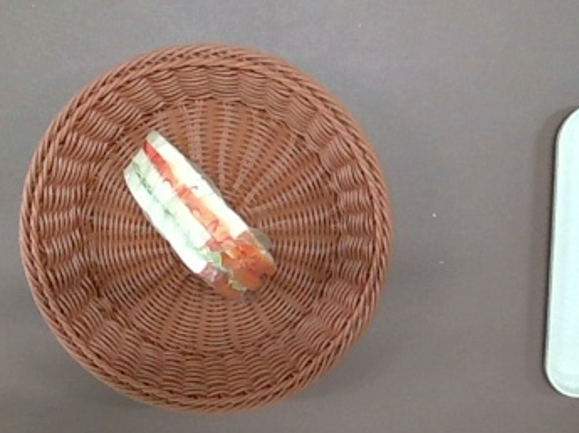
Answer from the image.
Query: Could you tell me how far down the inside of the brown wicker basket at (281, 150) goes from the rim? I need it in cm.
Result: roughly 4.5 centimeters
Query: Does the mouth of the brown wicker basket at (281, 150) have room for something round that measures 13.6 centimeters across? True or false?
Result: true
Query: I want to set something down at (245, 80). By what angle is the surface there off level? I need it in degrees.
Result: roughly 60 deg
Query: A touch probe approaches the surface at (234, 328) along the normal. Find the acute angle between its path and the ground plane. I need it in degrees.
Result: roughly 87 deg
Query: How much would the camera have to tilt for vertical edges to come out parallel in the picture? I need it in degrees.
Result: roughly 82 deg
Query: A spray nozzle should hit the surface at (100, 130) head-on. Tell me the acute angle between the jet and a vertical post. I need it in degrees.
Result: roughly 59 deg
